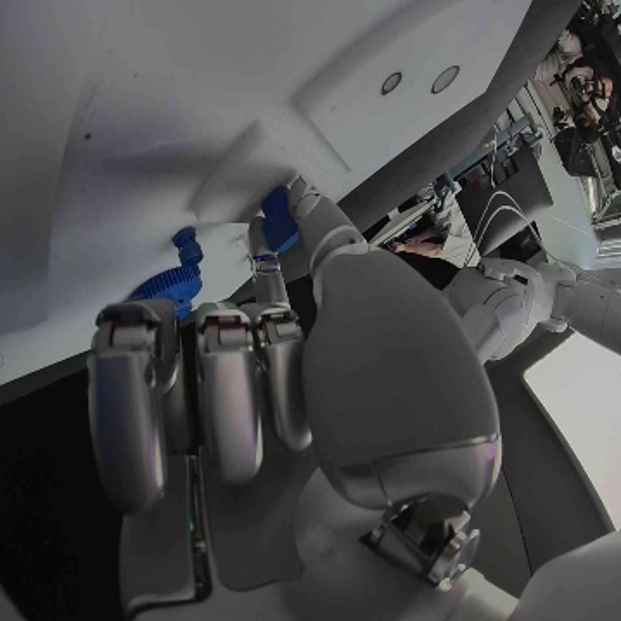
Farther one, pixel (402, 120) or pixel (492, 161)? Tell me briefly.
Pixel (492, 161), I'd say.

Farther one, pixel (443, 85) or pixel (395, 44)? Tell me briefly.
Pixel (443, 85), I'd say.

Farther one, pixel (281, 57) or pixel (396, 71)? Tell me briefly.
Pixel (396, 71), I'd say.

